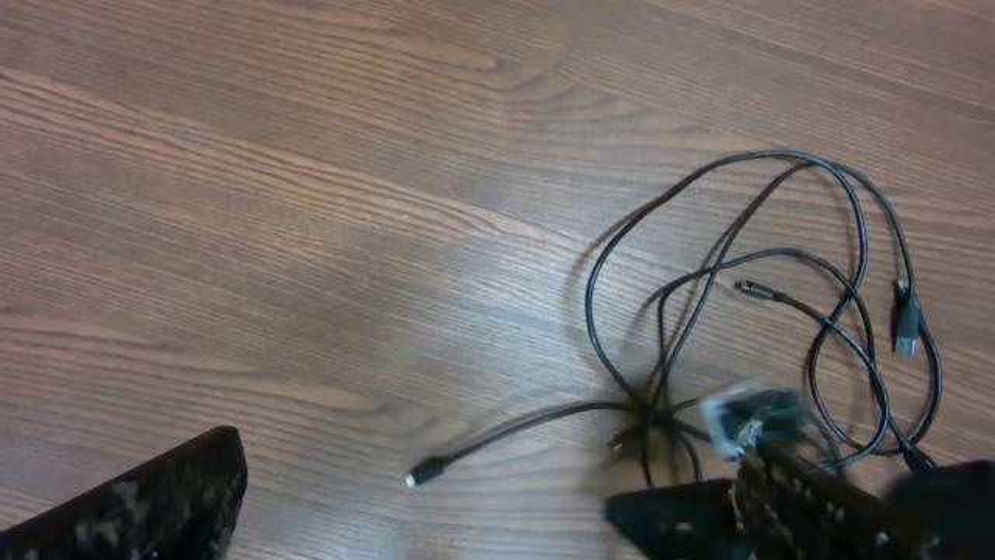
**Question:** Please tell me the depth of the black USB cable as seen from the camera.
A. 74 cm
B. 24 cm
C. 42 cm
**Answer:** C

